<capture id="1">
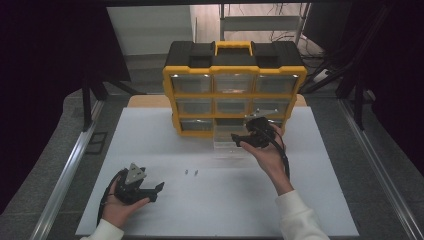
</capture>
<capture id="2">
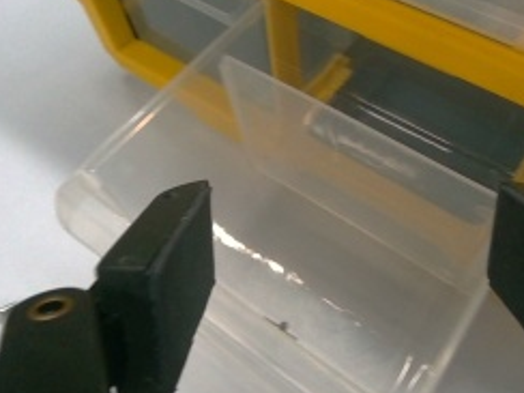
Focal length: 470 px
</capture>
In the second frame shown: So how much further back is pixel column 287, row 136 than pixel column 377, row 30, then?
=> about 1.3 inches
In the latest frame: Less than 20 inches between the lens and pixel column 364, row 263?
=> yes
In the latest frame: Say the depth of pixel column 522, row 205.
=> about 3.4 inches
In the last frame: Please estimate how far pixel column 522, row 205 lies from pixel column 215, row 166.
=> about 7.9 inches
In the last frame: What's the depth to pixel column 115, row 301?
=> about 2.8 inches
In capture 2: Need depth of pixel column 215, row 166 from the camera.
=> about 10.6 inches
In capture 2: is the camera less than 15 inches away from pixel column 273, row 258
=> yes
